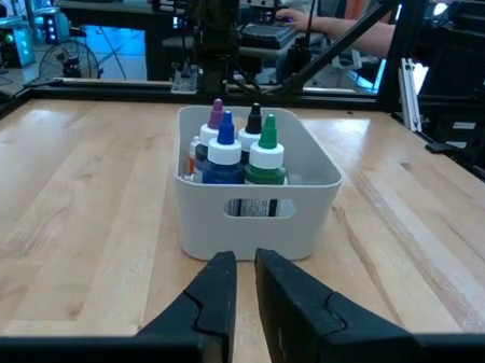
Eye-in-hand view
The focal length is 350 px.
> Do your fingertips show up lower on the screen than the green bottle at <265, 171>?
Yes.
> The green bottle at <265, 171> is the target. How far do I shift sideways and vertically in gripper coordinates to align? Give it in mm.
34mm to the right; 20mm down.
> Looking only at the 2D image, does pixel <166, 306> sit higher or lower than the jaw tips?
Lower.
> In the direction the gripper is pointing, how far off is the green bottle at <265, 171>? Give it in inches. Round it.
7in.
